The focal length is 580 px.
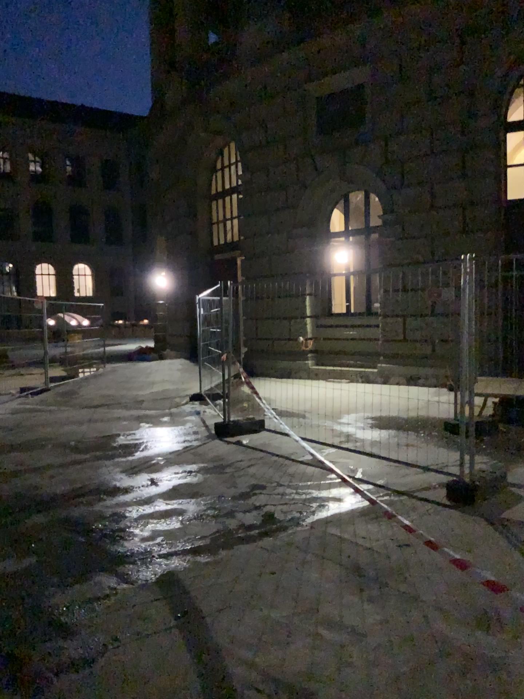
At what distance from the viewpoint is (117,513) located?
434 centimetres

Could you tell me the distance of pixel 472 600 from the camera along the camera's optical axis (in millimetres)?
2953

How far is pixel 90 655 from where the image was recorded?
253 centimetres

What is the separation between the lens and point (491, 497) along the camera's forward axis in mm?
4523

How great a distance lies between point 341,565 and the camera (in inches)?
135

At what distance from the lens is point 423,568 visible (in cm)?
338

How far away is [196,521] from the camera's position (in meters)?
4.18

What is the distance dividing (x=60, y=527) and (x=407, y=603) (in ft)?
7.98

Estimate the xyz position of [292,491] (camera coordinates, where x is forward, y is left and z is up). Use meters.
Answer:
(4.86, -0.26, -1.25)

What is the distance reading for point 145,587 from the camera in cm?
316

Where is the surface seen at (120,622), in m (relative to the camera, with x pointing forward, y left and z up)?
(2.79, 0.68, -1.35)

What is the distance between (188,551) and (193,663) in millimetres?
1189

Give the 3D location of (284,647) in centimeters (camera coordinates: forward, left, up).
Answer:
(257, -10, -135)

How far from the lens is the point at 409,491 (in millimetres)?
4750
